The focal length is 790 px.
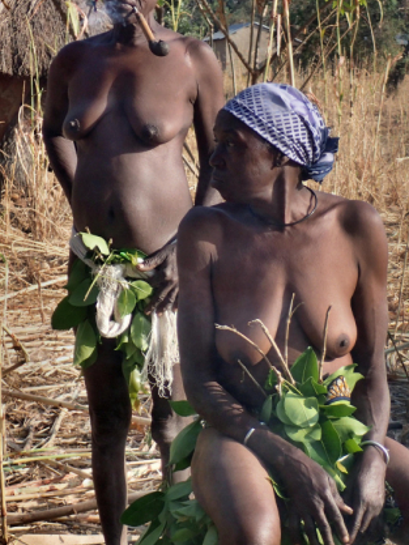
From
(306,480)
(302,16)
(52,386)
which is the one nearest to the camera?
(306,480)

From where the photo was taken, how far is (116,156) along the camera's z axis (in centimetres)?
224

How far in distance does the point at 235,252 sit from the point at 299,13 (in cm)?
1680

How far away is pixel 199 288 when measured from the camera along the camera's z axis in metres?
1.75

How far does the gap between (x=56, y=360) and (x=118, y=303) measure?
1.98 meters

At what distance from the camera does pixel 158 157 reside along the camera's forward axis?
2.27m

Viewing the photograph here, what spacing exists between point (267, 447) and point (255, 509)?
6.2 inches

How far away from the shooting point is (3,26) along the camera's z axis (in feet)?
24.2

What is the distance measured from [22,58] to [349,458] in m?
6.62

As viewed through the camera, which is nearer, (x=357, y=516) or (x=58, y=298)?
(x=357, y=516)

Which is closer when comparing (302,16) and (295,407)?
(295,407)

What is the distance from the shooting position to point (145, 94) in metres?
2.23

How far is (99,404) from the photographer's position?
7.41 feet

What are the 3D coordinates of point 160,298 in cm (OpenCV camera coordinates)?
(-13, 7, 224)

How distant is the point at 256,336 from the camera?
172 cm

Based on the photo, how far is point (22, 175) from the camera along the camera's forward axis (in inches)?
271

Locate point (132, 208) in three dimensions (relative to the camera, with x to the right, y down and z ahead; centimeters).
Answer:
(-20, -18, 224)

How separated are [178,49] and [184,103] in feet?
0.53

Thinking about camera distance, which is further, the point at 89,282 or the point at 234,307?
the point at 89,282

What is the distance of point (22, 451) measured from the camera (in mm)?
3031

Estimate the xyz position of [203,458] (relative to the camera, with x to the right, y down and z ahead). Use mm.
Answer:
(-3, 380, 1624)

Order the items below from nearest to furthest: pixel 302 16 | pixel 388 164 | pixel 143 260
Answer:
pixel 143 260
pixel 388 164
pixel 302 16

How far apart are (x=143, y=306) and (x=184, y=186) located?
38 cm
